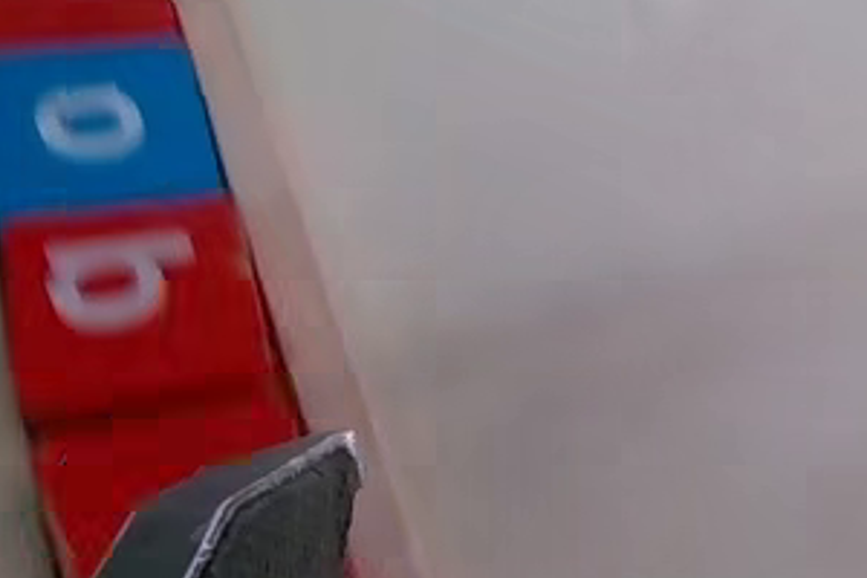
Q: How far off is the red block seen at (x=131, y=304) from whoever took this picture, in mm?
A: Around 150 mm
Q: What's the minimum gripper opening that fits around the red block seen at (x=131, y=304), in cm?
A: Around 3.2 cm
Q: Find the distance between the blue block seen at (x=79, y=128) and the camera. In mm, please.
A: Around 164 mm
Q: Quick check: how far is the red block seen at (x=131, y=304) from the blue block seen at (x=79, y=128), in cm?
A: Around 3.3 cm
